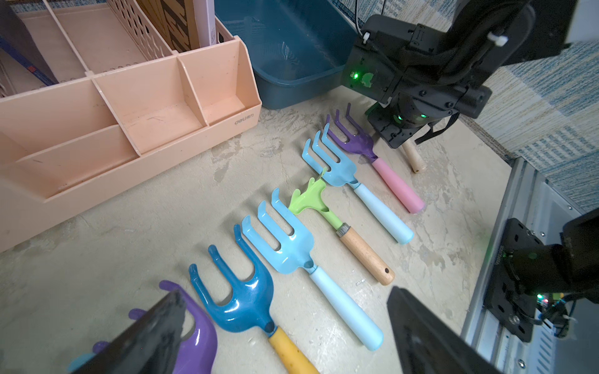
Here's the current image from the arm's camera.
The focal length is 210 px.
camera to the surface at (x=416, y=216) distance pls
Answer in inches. 13.8 in
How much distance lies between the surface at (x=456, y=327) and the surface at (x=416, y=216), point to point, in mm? 148 mm
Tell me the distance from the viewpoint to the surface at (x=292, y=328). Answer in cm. 23.3 cm
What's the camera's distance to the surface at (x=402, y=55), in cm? 21.9 cm
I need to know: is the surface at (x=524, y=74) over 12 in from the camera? yes
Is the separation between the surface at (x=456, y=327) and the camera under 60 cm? yes
